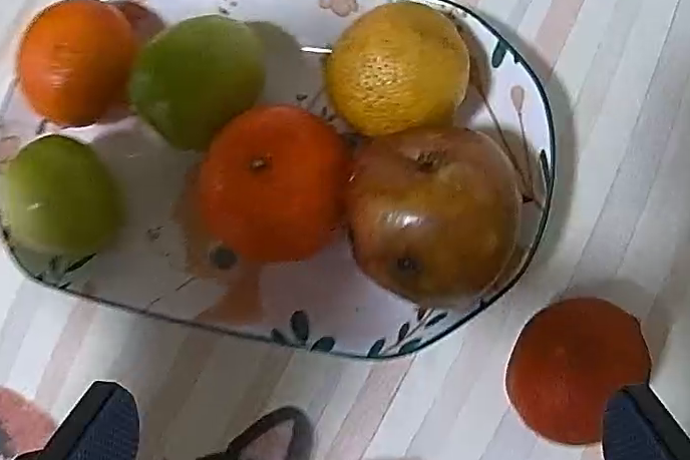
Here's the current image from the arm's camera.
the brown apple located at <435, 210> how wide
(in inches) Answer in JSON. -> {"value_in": 2.3}
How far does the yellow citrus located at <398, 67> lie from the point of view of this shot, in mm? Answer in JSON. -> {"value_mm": 224}
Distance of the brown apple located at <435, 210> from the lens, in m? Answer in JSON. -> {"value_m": 0.192}
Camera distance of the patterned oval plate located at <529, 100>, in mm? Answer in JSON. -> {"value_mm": 246}
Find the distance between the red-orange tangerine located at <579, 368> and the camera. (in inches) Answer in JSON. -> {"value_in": 7.8}
